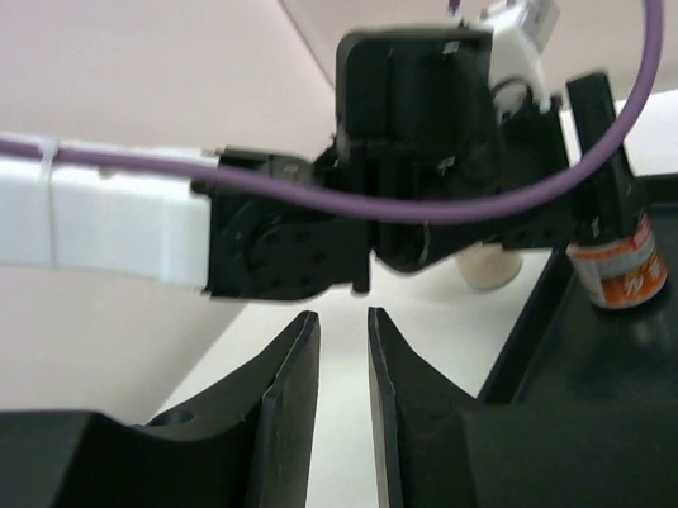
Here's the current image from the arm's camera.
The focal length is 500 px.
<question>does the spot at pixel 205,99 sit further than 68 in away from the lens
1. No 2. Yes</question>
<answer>1. No</answer>
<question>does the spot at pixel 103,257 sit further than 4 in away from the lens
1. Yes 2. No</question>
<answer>1. Yes</answer>
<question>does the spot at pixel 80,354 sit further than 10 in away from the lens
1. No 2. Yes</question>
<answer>2. Yes</answer>
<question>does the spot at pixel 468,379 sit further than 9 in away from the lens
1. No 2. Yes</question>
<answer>2. Yes</answer>
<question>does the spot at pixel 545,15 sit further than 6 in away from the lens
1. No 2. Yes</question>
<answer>2. Yes</answer>
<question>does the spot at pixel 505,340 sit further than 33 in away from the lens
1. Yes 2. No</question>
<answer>2. No</answer>
